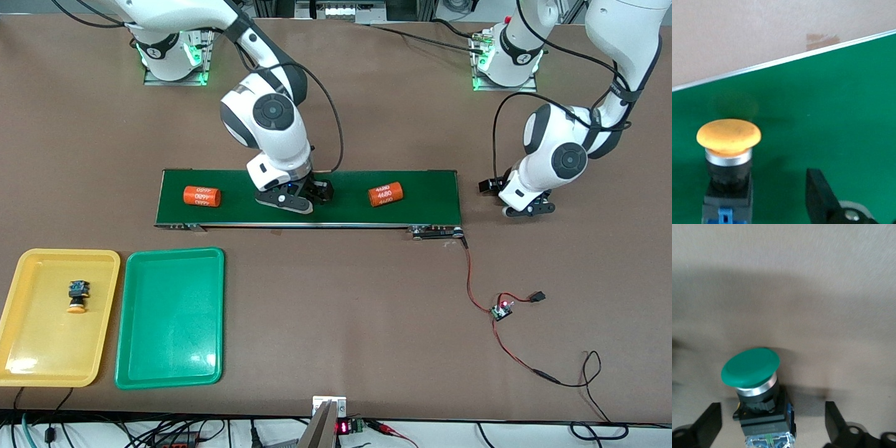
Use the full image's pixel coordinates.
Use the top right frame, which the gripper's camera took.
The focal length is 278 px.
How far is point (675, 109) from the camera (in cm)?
18.9
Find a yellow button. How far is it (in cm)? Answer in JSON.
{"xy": [729, 139], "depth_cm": 15.9}
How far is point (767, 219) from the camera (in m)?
0.193
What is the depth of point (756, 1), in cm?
24.9
